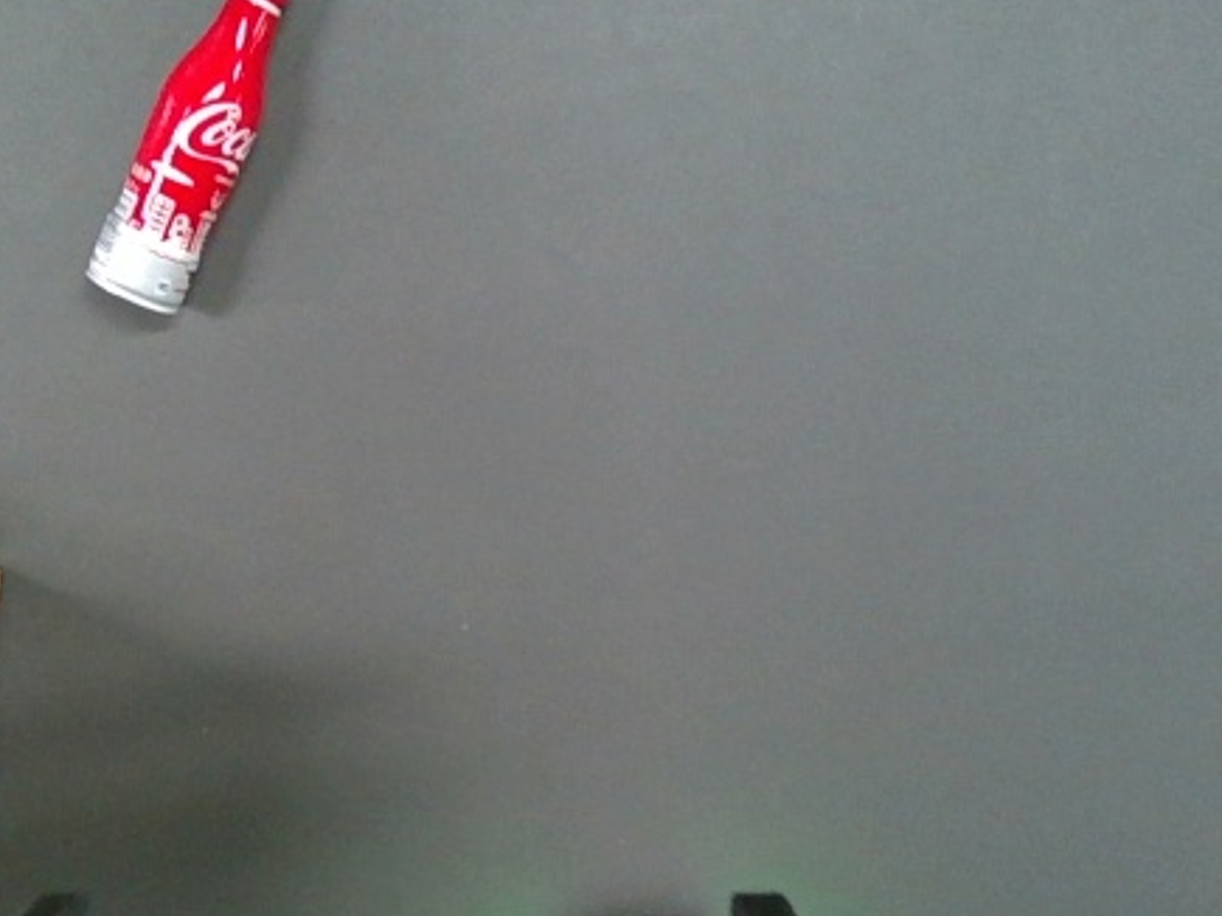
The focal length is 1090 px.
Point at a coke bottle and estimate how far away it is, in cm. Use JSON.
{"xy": [209, 108], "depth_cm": 55.2}
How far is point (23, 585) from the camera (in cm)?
66.2
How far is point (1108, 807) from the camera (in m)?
0.726
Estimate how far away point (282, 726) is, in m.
0.692
